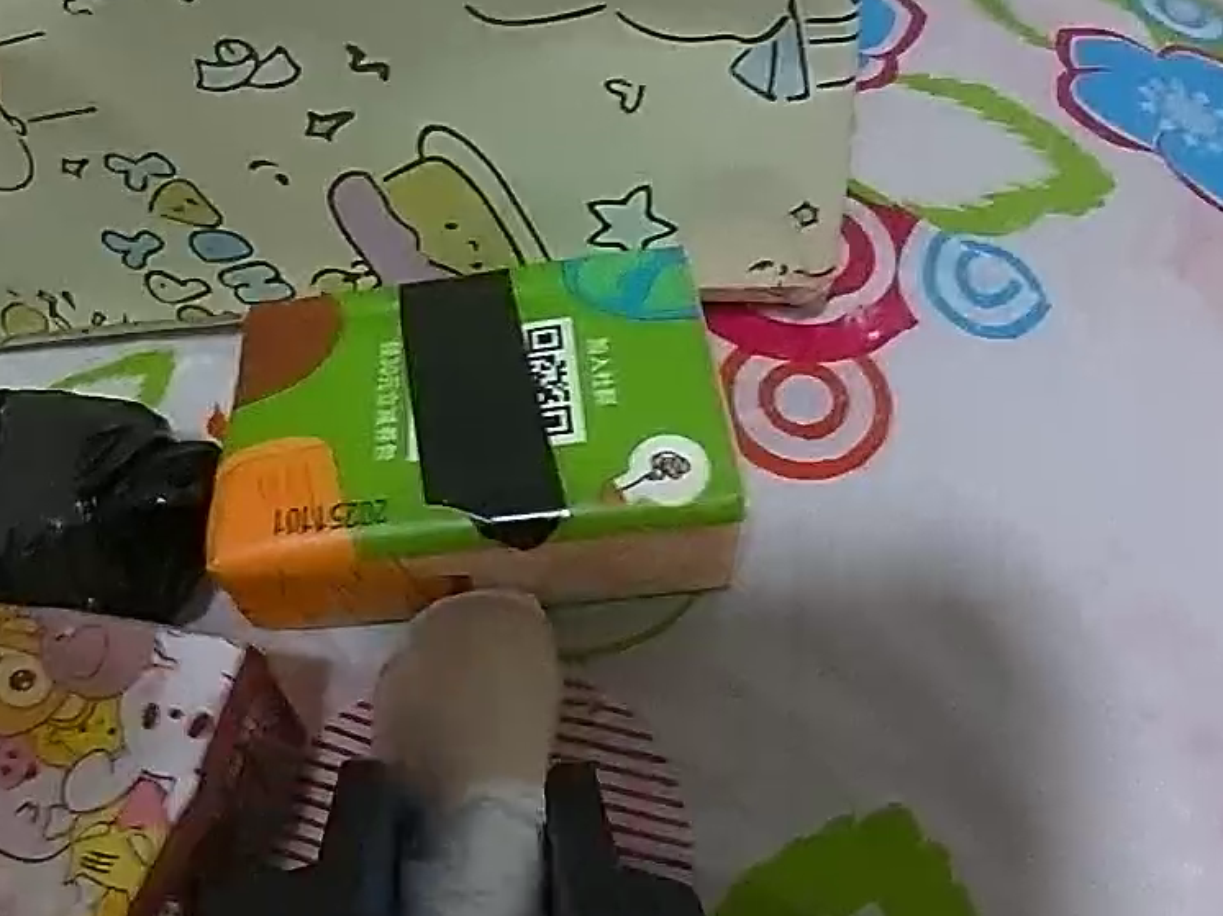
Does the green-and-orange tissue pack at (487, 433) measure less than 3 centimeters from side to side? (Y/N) N.
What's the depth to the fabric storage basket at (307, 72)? Somewhere near 13.4 centimeters.
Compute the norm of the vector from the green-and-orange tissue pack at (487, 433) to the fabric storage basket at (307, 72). Straight line: 5.9 centimeters.
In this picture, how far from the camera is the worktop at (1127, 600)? Close to 12.8 centimeters.
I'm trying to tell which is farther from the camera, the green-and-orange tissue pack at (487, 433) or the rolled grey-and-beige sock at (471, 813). The green-and-orange tissue pack, by depth.
